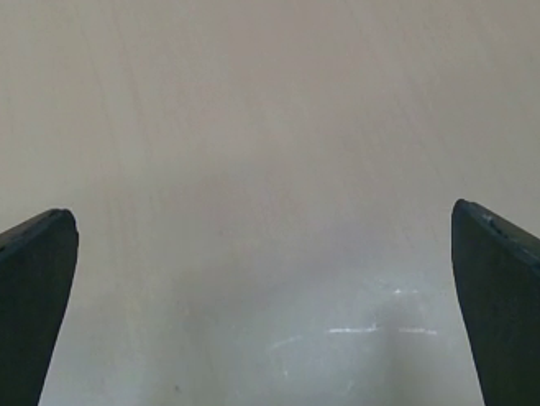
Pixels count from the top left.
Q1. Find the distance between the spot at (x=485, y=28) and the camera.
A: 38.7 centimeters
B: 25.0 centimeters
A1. B: 25.0 centimeters

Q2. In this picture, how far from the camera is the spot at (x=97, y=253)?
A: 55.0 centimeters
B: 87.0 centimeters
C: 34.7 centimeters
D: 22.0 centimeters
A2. D: 22.0 centimeters

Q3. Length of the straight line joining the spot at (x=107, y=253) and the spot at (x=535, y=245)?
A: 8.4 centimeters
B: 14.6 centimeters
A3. B: 14.6 centimeters

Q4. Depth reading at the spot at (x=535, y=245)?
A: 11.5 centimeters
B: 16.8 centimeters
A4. A: 11.5 centimeters

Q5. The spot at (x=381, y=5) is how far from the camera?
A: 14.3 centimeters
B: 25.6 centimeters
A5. B: 25.6 centimeters

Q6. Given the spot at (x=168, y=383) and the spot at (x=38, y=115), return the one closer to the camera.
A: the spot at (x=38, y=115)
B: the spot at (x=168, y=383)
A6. B: the spot at (x=168, y=383)

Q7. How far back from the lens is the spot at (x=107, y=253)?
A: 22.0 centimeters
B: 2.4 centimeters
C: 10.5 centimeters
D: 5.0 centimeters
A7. A: 22.0 centimeters

